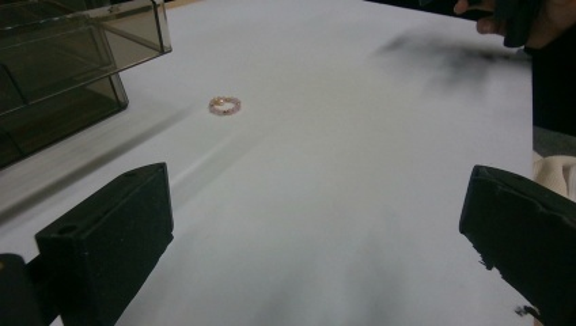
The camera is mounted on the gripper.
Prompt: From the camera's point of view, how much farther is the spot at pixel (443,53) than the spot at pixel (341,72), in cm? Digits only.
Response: 5.5

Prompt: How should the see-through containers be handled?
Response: Gently, to avoid scratches or cracks

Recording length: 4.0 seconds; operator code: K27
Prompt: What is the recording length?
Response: 4.0 seconds

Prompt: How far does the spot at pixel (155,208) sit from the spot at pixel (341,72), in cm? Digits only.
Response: 28.5

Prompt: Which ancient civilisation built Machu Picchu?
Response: The Inca

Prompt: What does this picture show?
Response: A small pinkish ring-shaped object lies on a white surface between dark gripper fingers, with smoky see-through containers on the left and part of a hand at the top right.

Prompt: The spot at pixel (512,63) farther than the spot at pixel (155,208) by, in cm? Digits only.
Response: 28.7

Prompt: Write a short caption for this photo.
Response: A gripper's view across a white work surface.

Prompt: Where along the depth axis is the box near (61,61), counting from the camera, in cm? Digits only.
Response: 13.7

